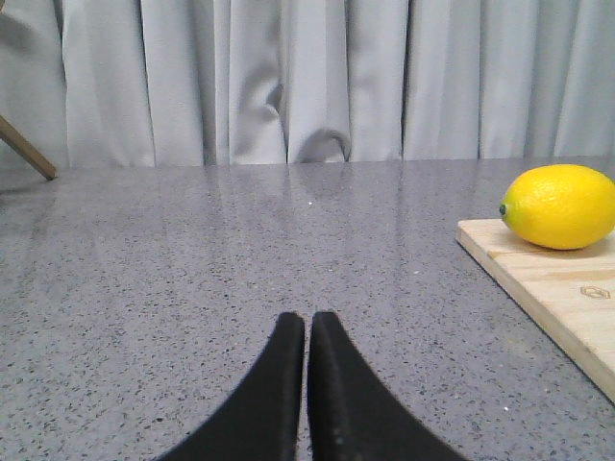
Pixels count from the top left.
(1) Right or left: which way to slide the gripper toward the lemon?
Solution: right
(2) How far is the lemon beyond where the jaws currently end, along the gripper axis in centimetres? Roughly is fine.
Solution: 21
